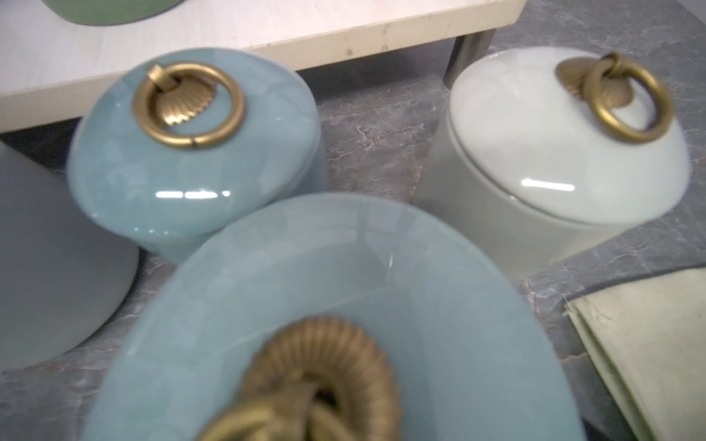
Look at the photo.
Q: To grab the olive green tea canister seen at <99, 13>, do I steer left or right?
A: That's left.
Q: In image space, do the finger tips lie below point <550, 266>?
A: Yes.
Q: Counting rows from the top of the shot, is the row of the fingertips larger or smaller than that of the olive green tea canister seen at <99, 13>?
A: The row number is larger for the fingertips.
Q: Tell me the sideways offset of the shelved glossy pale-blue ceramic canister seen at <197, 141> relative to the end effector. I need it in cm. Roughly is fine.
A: It's 4 centimetres left.
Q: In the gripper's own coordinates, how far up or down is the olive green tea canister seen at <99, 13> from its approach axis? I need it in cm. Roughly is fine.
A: Move 12 centimetres up.
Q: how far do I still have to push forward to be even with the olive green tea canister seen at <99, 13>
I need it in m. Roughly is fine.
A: Approx. 0.09 metres.
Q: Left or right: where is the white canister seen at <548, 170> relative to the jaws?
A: Confirmed: right.
